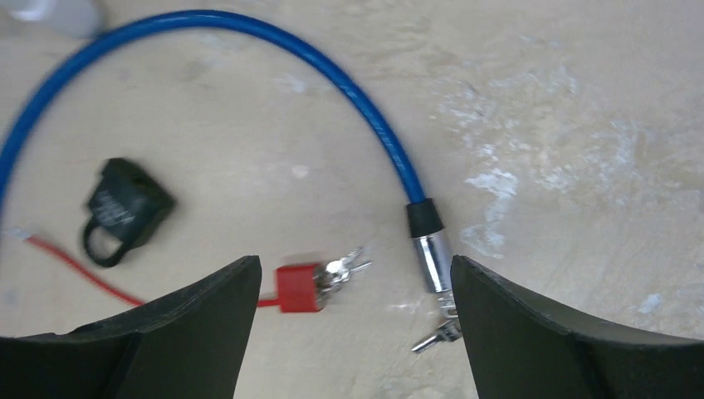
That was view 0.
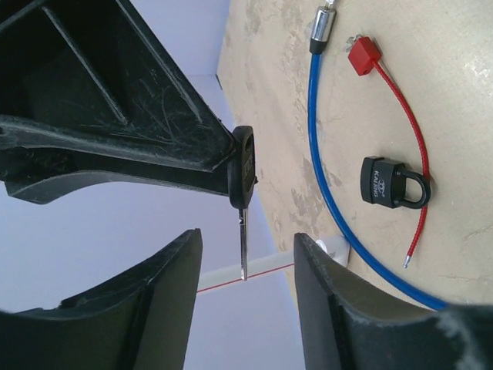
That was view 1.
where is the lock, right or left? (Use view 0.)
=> left
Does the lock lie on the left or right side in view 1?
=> right
